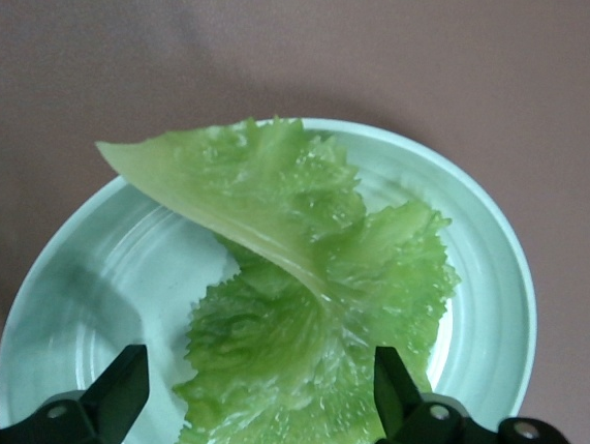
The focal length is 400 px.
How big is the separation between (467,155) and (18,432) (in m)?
0.179

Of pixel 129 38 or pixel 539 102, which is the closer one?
pixel 129 38

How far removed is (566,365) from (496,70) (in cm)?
15.9

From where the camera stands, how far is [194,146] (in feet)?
0.346

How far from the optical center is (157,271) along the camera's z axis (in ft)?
0.472

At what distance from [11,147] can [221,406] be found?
0.113m

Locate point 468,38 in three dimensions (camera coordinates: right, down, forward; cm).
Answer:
(6.7, -7.1, 15.5)

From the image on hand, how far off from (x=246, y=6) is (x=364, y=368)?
0.138 m

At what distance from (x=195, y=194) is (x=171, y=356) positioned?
7.9 cm

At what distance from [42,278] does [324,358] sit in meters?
0.095

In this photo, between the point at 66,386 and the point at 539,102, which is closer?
the point at 66,386

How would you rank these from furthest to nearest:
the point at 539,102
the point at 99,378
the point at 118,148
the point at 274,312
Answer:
the point at 539,102, the point at 274,312, the point at 99,378, the point at 118,148

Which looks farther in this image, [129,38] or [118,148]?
[129,38]

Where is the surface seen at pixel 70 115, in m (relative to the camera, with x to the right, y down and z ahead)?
(-0.076, -0.036, 0.133)

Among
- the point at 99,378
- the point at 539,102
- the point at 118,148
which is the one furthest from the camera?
the point at 539,102

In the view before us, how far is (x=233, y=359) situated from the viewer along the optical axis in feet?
0.473

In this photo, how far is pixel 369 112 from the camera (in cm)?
15.4

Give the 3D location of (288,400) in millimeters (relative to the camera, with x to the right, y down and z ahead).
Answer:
(-2, 63, 142)

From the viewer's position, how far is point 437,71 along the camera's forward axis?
156mm

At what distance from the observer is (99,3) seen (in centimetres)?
12.6

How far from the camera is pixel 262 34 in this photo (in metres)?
0.139

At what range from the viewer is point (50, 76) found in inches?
5.05

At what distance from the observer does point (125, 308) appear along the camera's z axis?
0.471 ft
